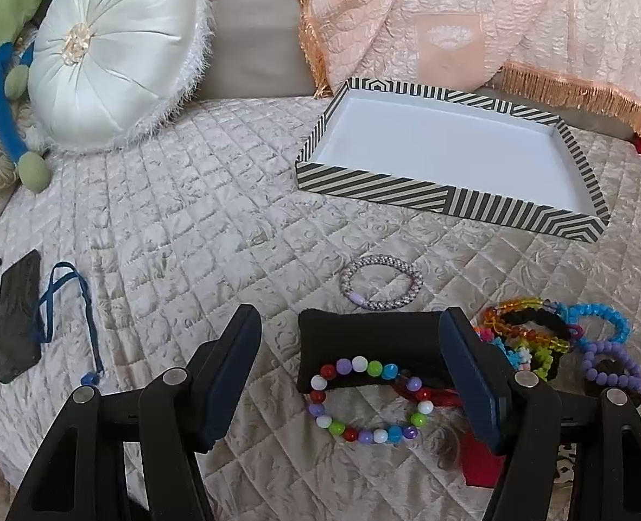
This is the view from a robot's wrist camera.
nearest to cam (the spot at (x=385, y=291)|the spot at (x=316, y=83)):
spot at (x=385, y=291)
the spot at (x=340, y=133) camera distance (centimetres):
40
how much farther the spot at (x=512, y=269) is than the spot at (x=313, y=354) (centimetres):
5
